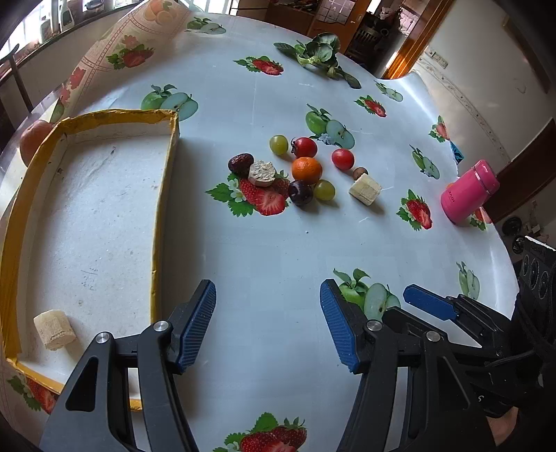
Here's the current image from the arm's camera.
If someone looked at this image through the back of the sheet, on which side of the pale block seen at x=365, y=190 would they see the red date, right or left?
Right
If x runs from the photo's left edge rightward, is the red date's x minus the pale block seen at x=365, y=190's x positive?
No
